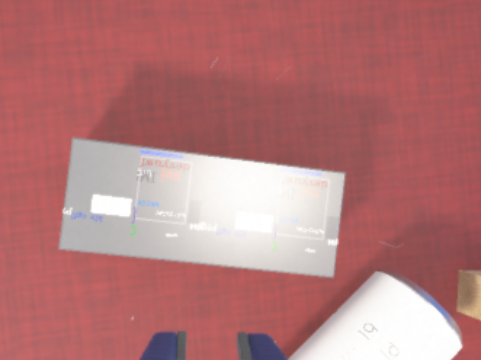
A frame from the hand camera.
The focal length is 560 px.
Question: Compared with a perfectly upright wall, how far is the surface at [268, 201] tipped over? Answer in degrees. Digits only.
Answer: 90

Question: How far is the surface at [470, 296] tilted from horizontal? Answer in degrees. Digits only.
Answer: 90

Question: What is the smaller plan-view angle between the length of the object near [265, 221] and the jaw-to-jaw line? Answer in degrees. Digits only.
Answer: 6

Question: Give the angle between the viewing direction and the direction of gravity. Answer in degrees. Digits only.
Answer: 12

